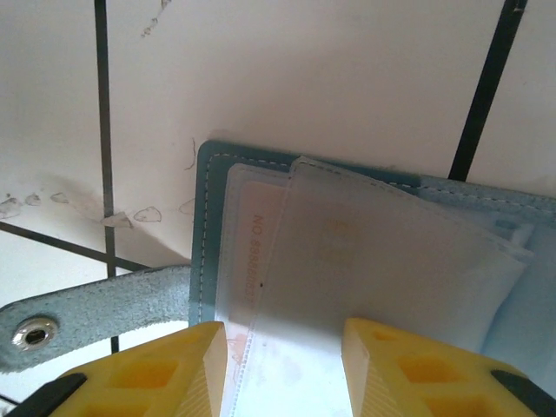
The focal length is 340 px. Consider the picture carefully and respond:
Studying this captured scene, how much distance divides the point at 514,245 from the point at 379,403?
4.8cm

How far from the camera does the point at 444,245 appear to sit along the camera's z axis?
0.267ft

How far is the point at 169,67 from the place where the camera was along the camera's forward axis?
93mm

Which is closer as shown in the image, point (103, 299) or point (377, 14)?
point (377, 14)

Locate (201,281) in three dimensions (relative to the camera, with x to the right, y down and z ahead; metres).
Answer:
(-0.023, 0.021, 0.106)

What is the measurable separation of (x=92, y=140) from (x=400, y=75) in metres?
0.092

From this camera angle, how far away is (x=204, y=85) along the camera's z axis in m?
0.091

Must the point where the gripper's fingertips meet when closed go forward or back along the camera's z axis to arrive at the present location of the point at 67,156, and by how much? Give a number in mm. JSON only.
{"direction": "forward", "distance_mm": 19}

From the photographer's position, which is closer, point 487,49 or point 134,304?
point 487,49

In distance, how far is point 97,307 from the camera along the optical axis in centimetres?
9.9

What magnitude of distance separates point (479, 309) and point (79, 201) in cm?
12.5

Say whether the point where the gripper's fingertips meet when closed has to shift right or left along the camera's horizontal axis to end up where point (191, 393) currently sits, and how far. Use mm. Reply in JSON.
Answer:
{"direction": "left", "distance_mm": 18}

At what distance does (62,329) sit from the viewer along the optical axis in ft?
0.309

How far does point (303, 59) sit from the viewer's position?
0.270 feet

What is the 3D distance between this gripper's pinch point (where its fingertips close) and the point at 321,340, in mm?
11

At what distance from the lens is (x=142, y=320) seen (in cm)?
10.9

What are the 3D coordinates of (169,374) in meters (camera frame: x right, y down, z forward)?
(-0.022, 0.033, 0.070)

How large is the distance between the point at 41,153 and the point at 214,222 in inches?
2.67

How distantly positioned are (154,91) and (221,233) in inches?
1.74

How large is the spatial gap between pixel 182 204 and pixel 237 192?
2.2 centimetres

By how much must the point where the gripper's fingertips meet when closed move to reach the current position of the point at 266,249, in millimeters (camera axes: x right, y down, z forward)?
(-5, -24, 2)

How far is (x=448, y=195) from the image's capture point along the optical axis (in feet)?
0.263

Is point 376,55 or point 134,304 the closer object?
point 376,55

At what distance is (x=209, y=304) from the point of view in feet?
0.352

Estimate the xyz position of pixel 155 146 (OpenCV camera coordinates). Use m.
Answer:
(-0.036, -0.020, 0.101)
